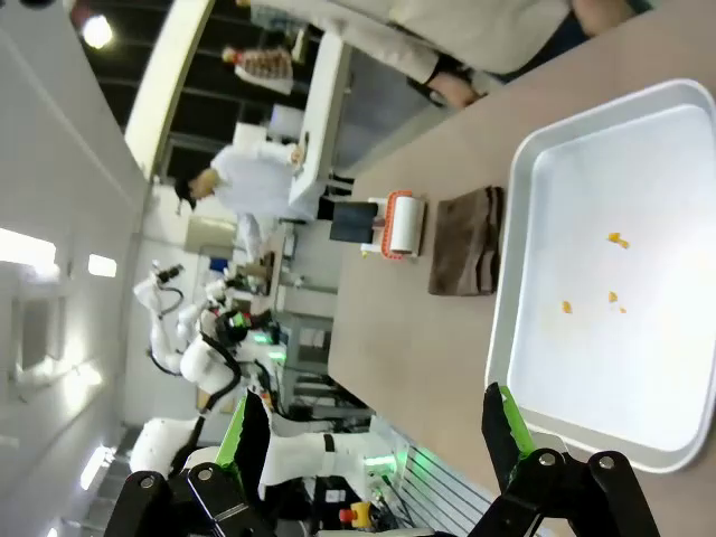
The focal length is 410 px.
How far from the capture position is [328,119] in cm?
188.0

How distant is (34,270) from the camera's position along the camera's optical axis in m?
2.320

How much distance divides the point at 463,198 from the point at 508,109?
0.533 feet

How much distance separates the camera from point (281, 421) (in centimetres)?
242.9

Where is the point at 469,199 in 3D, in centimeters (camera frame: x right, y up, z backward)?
(17.4, 12.1, -61.9)

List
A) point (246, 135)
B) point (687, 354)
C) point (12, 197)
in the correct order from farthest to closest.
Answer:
point (246, 135) → point (12, 197) → point (687, 354)

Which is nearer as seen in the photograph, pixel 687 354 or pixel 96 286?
pixel 687 354

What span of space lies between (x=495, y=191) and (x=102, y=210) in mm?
4387

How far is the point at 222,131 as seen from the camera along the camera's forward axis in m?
5.991

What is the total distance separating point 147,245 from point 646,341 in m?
6.123

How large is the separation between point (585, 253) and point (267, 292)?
226.4 centimetres

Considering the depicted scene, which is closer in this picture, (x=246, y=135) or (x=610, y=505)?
(x=610, y=505)

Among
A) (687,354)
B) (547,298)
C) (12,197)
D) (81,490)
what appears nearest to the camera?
(687,354)

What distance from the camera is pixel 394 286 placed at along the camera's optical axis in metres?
0.859

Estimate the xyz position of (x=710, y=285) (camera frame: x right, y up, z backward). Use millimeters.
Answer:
(297, -8, -251)

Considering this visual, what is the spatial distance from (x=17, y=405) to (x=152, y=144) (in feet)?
14.078

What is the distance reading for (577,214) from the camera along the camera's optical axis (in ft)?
1.365

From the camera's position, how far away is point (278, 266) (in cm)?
241.2

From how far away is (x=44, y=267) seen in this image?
250.3cm

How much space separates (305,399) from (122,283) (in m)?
3.657

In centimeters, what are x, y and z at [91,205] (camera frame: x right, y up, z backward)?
(-264.3, 70.7, -341.3)

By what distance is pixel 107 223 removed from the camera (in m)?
4.023

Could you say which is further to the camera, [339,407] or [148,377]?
[148,377]
